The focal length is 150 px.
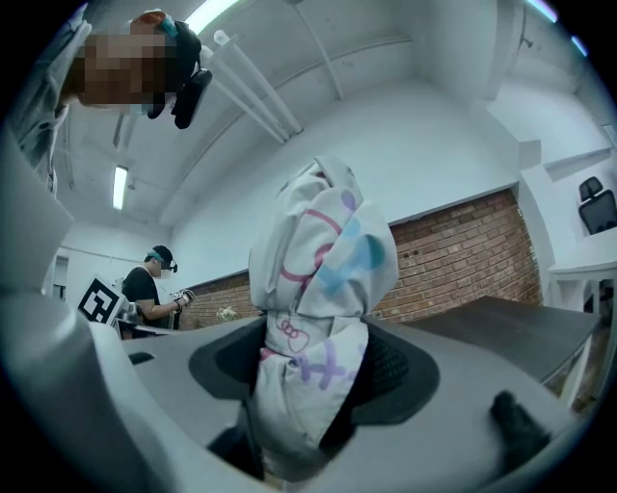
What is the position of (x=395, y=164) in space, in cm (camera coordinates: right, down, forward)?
(64.5, -62.4, 92.5)

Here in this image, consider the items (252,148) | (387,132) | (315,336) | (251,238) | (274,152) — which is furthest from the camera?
(252,148)

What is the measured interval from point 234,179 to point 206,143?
72.6 centimetres

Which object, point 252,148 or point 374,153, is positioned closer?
point 374,153

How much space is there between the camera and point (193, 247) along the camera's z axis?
6.888ft

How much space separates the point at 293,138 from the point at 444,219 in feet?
5.703

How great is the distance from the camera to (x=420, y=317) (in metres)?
0.789

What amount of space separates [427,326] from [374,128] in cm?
160.3

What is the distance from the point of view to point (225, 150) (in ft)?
5.668

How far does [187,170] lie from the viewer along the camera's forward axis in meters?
1.838

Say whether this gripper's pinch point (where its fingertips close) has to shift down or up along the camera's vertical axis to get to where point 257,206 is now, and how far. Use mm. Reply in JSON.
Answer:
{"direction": "up", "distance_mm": 483}

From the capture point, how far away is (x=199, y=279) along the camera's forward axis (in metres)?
1.842

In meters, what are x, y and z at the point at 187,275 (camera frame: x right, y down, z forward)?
(-2.159, 0.519, 2.085)

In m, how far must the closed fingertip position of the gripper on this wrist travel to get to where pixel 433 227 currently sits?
1.175

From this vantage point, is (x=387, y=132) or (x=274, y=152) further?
(x=274, y=152)

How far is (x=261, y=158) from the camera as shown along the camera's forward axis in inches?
65.48

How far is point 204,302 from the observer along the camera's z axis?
1.907 m

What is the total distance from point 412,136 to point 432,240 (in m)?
0.873

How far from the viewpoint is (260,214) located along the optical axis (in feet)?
4.726

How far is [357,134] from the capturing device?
1.126m

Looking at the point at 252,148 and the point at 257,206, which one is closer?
the point at 257,206

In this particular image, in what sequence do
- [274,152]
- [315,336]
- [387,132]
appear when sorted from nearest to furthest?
[315,336] < [387,132] < [274,152]

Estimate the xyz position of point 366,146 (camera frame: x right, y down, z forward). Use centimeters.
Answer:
(48.2, -85.5, 106.0)

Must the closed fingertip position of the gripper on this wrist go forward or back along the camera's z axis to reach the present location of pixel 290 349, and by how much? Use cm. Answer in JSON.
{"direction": "back", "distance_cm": 2.3}

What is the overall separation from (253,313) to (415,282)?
1.526m

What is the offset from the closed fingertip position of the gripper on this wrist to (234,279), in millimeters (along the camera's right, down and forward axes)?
(-921, 356, 1537)

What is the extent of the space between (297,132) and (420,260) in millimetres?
1827
